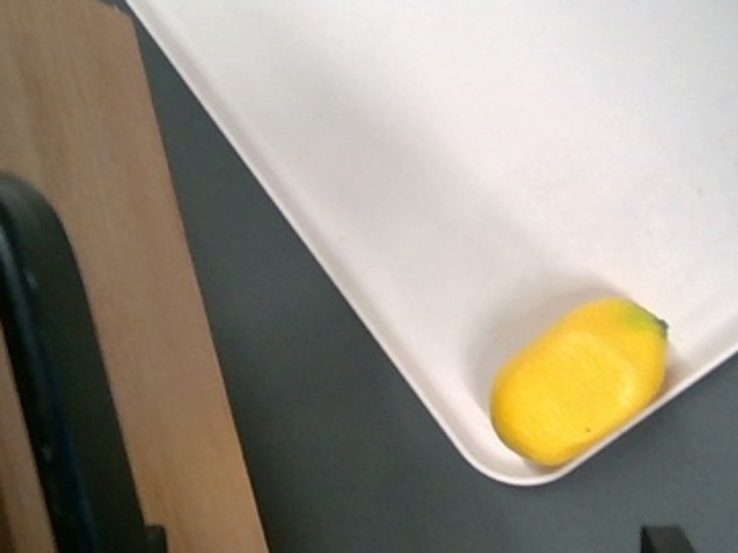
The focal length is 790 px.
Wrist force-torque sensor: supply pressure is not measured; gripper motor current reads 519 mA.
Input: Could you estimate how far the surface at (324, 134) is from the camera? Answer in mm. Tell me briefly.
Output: About 382 mm from the camera.
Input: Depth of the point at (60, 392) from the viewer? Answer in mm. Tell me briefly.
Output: Roughly 112 mm from the viewpoint.
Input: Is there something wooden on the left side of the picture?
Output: Yes, there is.
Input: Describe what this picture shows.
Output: A yellow fruit sits in the corner of a white tray on a dark grey surface, with a wooden piece and a black object along the left side.
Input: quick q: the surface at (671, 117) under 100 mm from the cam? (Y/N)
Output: N.
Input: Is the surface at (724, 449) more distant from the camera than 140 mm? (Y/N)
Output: Y.
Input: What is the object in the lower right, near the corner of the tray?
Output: It looks like a yellow lemon or mango.
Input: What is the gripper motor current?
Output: The gripper motor current is 519 mA.
